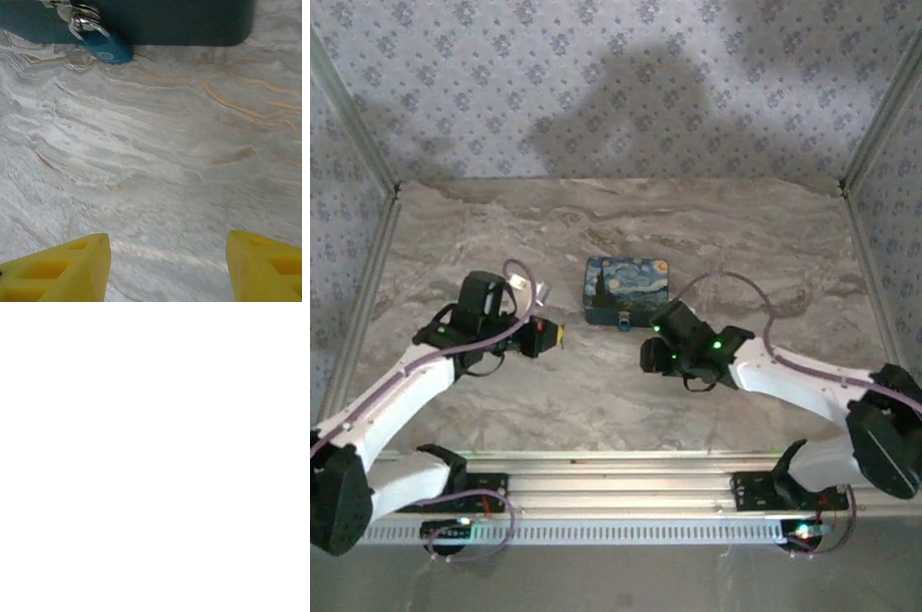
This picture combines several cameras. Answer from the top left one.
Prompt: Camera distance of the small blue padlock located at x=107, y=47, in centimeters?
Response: Its depth is about 14.5 centimeters.

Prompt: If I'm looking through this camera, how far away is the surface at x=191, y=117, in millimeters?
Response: That's 150 millimeters.

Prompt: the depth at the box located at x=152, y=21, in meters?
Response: 0.126 meters or so.

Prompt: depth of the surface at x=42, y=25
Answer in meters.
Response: Its depth is about 0.152 meters.

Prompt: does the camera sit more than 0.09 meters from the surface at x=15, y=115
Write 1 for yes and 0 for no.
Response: 1

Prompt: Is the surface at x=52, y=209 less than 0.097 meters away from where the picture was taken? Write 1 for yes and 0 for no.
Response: 0

